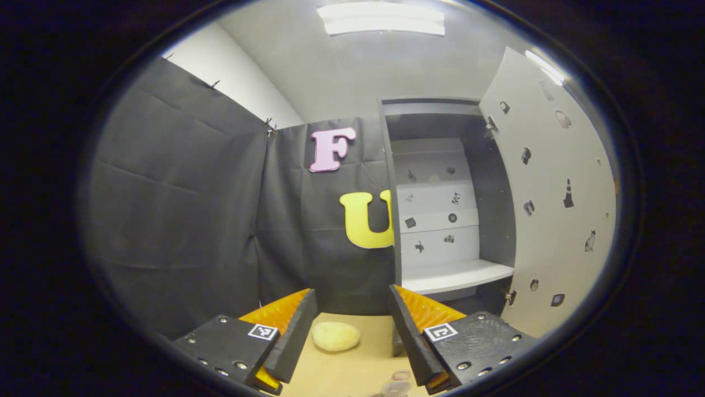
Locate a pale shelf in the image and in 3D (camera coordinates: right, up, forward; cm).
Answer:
(456, 275), at (33.7, -28.2, 45.5)

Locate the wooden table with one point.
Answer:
(341, 371)

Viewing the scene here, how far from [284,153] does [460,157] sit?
1065 mm

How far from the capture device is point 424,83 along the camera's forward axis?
6.147ft

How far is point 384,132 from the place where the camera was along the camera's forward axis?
19.52 inches

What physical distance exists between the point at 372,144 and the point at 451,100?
2.026 ft

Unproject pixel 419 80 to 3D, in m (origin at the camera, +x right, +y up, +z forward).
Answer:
(0.928, 1.845, 1.815)

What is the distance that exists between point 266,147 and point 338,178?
25.78 inches

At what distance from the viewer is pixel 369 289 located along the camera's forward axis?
789mm

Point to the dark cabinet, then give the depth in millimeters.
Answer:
(442, 220), 682 millimeters

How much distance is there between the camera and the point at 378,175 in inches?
38.56

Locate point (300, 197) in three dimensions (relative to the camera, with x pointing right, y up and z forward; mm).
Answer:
(-301, 6, 995)

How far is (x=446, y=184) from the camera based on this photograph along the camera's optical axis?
71.4 cm

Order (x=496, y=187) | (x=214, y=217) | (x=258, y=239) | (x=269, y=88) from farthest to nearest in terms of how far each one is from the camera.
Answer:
(x=269, y=88)
(x=258, y=239)
(x=214, y=217)
(x=496, y=187)

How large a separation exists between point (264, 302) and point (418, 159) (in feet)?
4.122

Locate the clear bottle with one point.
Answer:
[396, 385]

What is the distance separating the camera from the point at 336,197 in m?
0.968

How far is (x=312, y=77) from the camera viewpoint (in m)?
1.847

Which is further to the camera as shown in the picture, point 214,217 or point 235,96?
point 235,96

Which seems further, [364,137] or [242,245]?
[364,137]

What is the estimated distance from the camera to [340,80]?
1953 mm
